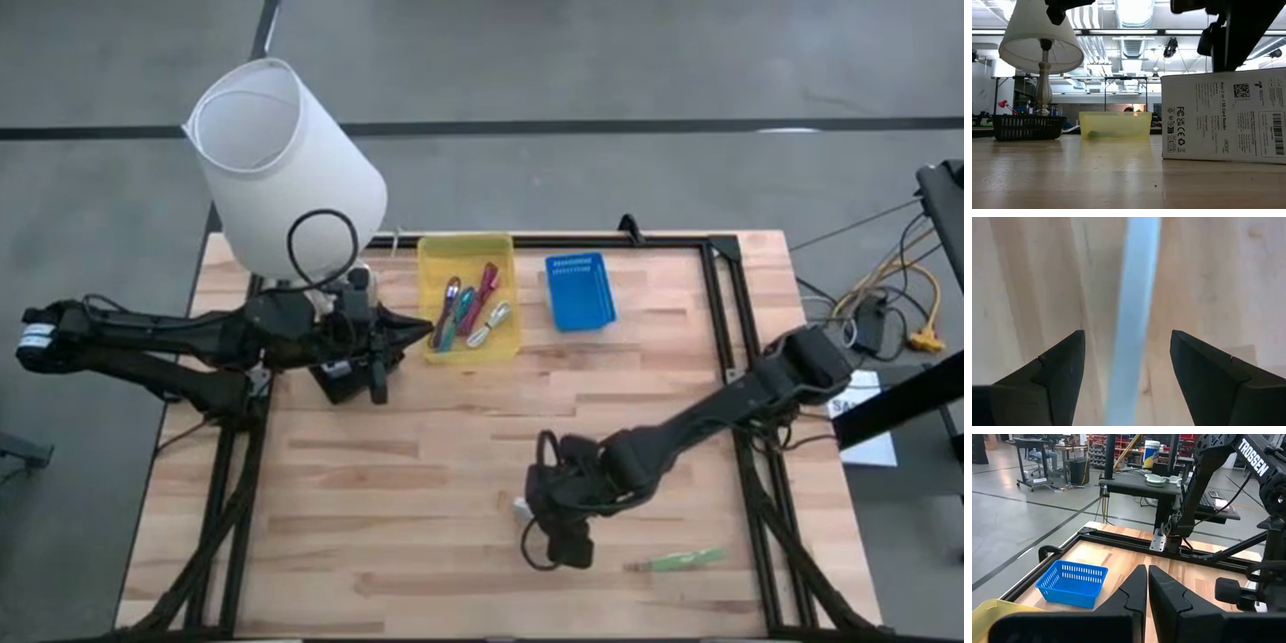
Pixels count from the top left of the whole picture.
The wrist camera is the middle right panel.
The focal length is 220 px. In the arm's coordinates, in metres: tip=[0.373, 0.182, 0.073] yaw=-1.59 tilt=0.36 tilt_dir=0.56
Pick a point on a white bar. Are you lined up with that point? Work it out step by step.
White bar: at (1134, 299)
Going straight down, the gripper lands at: (1130, 342)
Error right in the image ≈ 0.002 m
Error up in the image ≈ 0.022 m
Image right, in the arm's axes = (cos(yaw), sin(yaw)) = (cos(-1.59), sin(-1.59)) = (-0.019, -1.000)
Image up, in the arm's axes = (-sin(yaw), cos(yaw)) = (1.000, -0.019)
Move = error right × image right + error up × image up = 0.002 × (-0.019, -1.000) + 0.022 × (1.000, -0.019) = (0.022, -0.002) m
Target = tip + move = (0.373, 0.182) + (0.022, -0.002) = (0.395, 0.180) m
Length of the move = √(0.022² + (-0.002)²) = 0.022 m
Lined up (within 0.02 m)? 0.022 ≥ 0.02, so no
